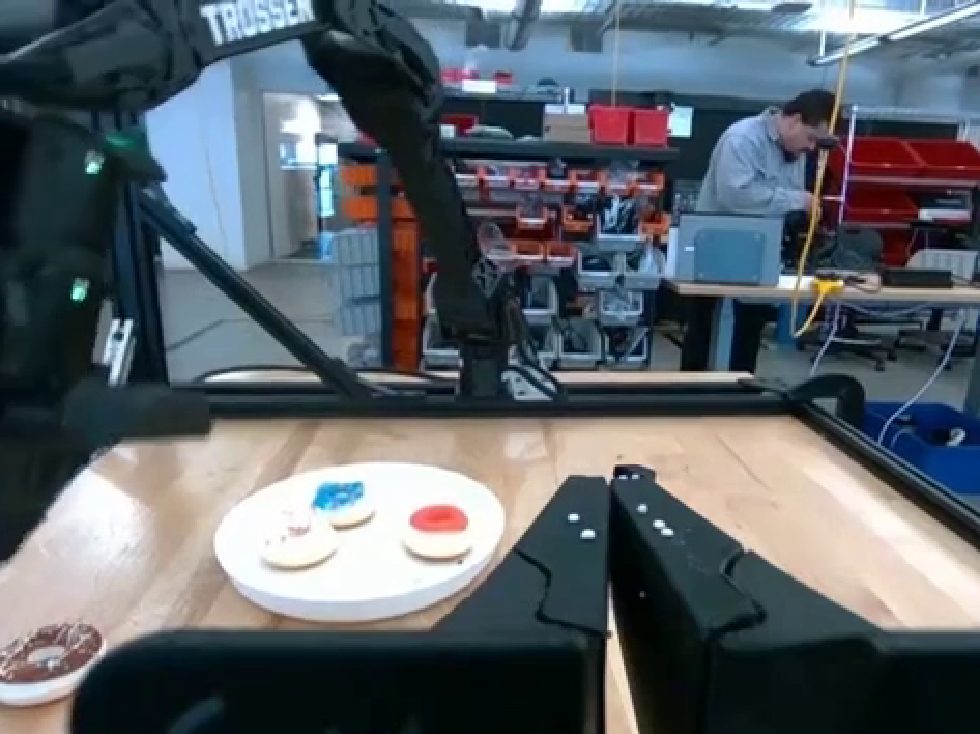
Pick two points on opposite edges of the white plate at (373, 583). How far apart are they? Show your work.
Physical span ≈ 18.4 cm
Opposite edges: (214, 542), (498, 542)
Span in the image = 498 - 214 = 284 px
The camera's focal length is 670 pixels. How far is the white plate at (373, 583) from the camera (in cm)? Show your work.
Distance from the camera = focal length × physical span / span in the image = 670 × 18.4 / 284 = 43.4 cm
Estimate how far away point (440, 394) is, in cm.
78.6
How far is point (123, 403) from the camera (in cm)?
26.7
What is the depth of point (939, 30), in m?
4.61
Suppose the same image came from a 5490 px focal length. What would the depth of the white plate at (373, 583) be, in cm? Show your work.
Distance from the camera = focal length × physical span / span in the image = 5490 × 18.4 / 284 = 355.7 cm
